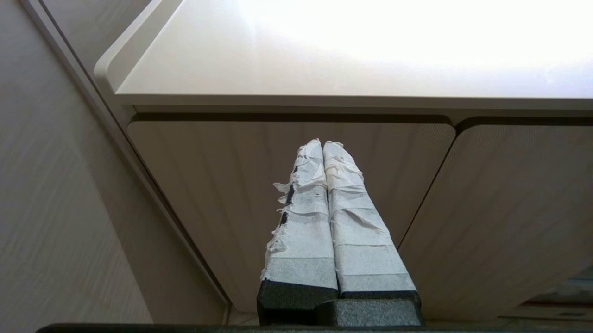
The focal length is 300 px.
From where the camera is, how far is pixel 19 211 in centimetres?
27.2

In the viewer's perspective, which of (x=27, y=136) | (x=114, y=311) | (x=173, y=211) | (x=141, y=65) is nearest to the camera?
(x=27, y=136)

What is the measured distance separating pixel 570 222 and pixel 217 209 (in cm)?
53.1

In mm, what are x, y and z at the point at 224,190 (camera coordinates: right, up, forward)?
(-102, -27, 425)

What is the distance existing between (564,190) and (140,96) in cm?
53.0

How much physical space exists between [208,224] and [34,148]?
264 millimetres

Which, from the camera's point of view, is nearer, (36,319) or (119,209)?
(36,319)

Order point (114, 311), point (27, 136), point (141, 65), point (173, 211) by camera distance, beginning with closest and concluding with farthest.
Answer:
point (27, 136) < point (141, 65) < point (114, 311) < point (173, 211)

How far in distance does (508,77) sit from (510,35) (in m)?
0.089

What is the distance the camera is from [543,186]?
0.386m

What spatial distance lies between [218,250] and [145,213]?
0.158m

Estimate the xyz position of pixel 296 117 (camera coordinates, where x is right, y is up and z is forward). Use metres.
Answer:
(-0.001, 0.059, 0.327)

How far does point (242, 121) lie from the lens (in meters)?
0.329

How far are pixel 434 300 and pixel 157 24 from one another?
795 mm

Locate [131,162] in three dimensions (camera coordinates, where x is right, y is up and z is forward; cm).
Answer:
(-23.7, 1.3, 42.9)

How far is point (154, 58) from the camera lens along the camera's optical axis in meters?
0.352

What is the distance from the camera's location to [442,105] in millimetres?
305

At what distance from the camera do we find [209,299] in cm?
76.6

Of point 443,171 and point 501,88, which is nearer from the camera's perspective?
point 501,88

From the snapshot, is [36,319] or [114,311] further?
[114,311]

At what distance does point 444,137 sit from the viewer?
0.332 metres

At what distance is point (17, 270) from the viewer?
273mm

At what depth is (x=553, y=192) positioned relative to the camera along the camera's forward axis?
395 millimetres
